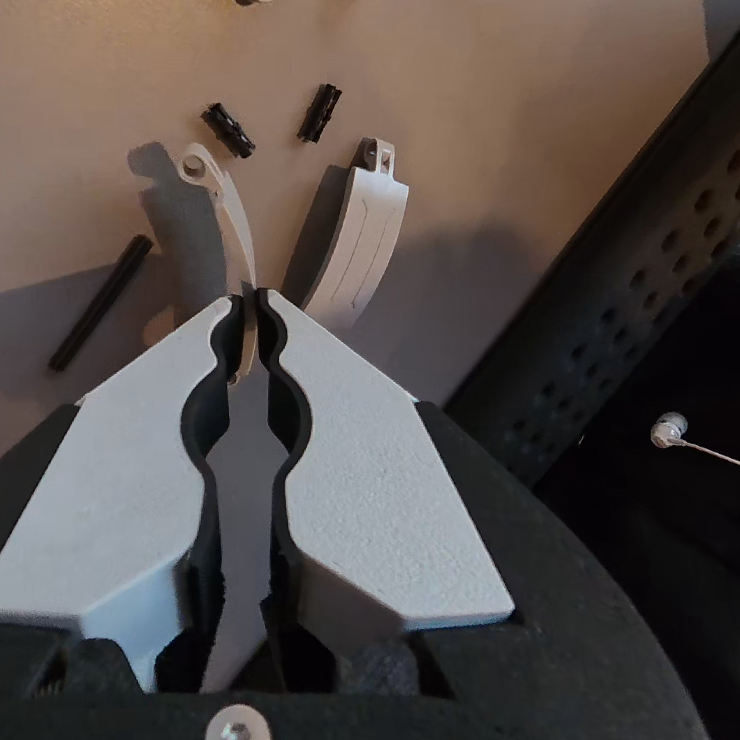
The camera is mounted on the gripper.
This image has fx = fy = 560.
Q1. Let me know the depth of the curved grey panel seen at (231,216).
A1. 13 centimetres

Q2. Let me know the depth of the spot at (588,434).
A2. 35 centimetres

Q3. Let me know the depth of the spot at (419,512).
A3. 8 centimetres

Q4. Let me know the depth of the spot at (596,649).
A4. 7 centimetres

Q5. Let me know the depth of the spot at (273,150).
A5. 16 centimetres

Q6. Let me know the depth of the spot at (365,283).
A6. 19 centimetres

